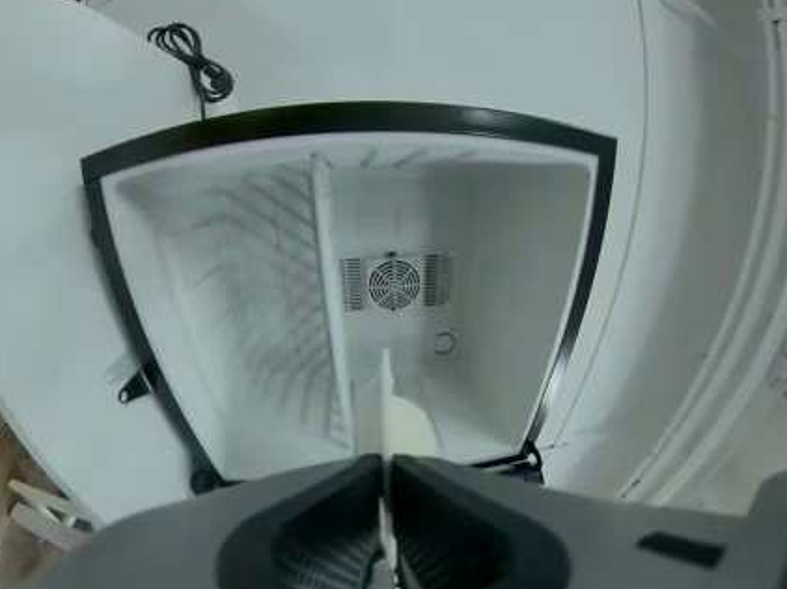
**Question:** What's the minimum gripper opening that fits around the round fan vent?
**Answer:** 8.0cm

